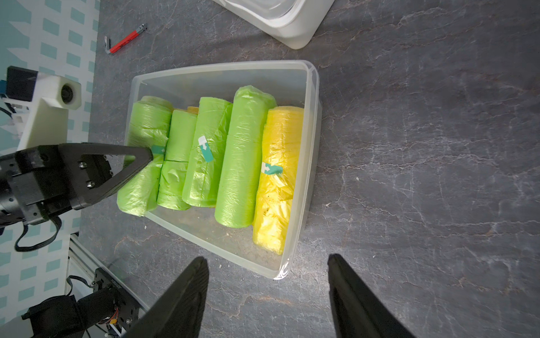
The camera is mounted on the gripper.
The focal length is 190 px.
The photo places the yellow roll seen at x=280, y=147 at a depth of 18.2 cm.
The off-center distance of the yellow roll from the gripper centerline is 1.3 cm right.
